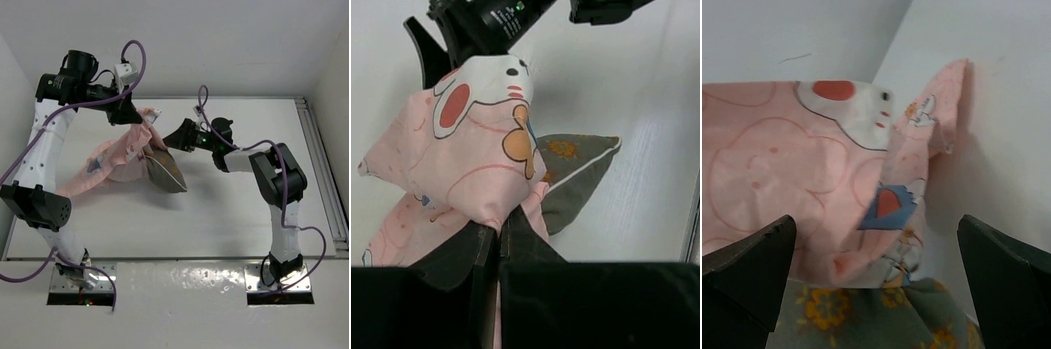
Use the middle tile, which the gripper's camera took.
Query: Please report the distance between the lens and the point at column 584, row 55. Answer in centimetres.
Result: 54.0 cm
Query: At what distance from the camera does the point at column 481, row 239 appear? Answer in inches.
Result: 4.0 in
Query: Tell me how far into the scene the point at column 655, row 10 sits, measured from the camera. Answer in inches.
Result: 22.7 in
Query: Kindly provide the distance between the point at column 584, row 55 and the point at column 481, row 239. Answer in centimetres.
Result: 49.0 cm
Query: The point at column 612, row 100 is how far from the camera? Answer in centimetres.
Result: 53.4 cm
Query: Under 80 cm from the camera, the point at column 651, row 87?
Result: yes
